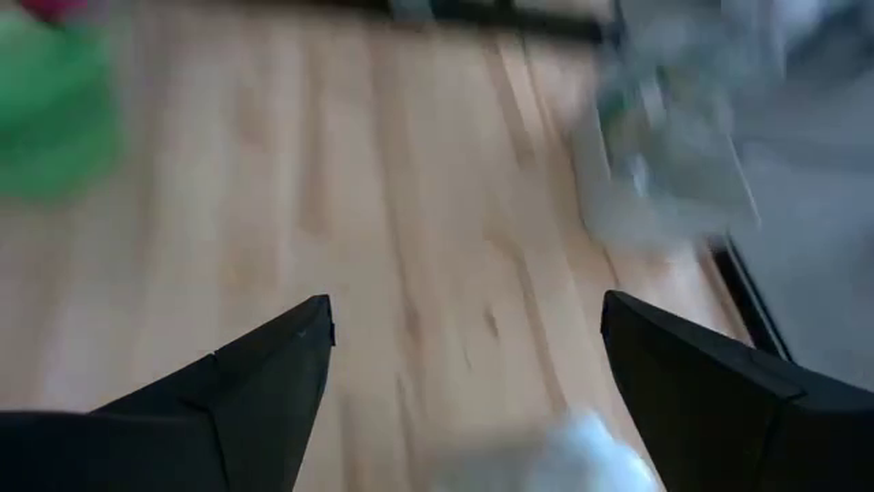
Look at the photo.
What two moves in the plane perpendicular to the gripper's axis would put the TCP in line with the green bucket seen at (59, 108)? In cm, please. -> 23.5 centimeters left, then 3.8 centimeters up
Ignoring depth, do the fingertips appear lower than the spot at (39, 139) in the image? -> yes
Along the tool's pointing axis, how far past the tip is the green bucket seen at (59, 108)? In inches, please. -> 7.0 inches
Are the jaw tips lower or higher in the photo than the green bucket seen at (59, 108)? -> lower
